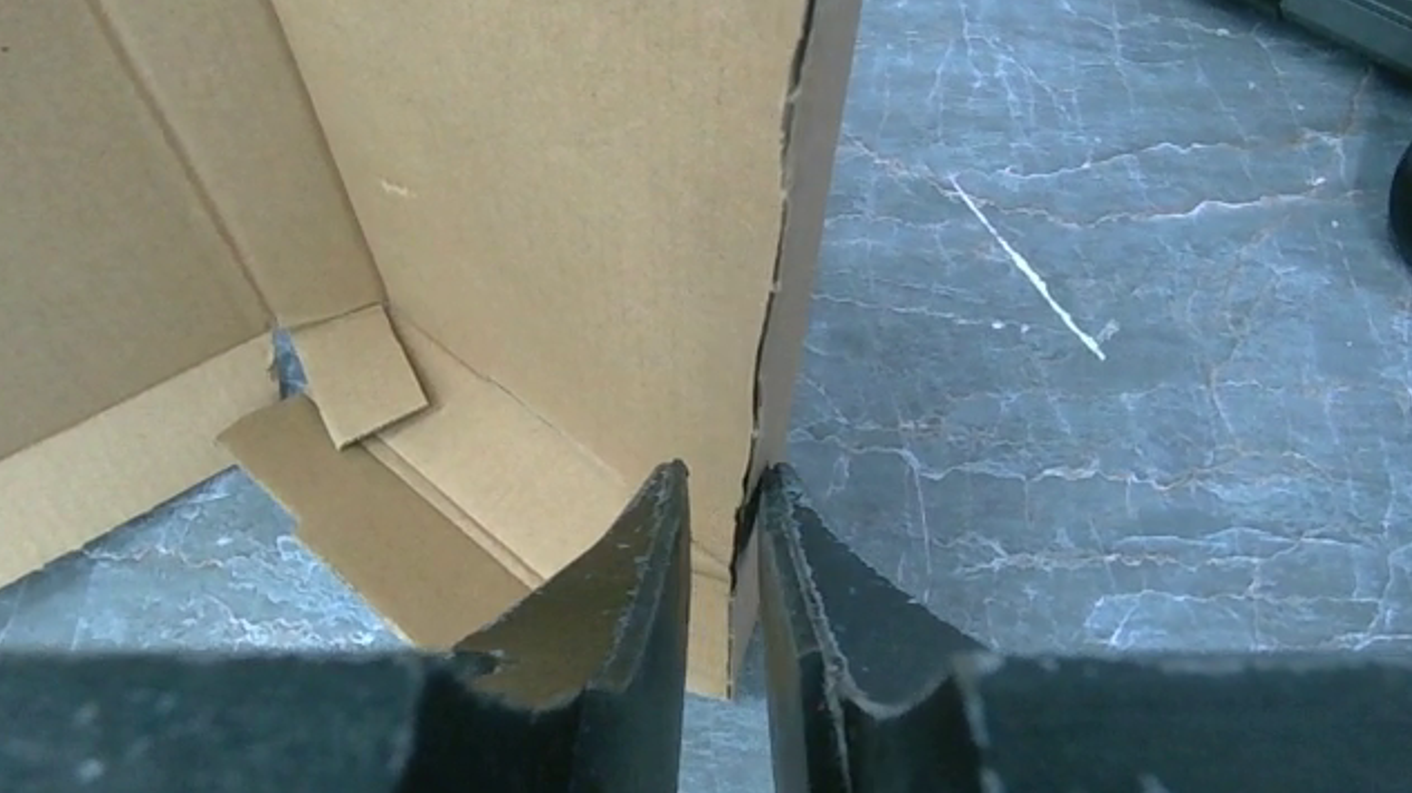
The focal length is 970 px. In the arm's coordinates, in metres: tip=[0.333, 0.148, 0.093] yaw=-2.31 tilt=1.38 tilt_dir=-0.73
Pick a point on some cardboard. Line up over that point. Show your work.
Cardboard: pixel (371, 92)
Going straight down, the gripper lands at: (746, 618)
Offset right in the image ≈ -0.068 m
Offset up in the image ≈ 0.080 m
Image right, in the arm's axes = (cos(yaw), sin(yaw)) = (cos(-2.31), sin(-2.31)) = (-0.674, -0.739)
Image up, in the arm's axes = (-sin(yaw), cos(yaw)) = (0.739, -0.674)
Move = offset right × image right + offset up × image up = -0.068 × (-0.674, -0.739) + 0.080 × (0.739, -0.674) = (0.105, -0.004) m
New position = tip + move = (0.333, 0.148) + (0.105, -0.004) = (0.438, 0.144) m
Distance to move = √(0.105² + (-0.004)²) = 0.105 m
Lined up already (within 0.02 m)? 0.105 ≥ 0.02, so no
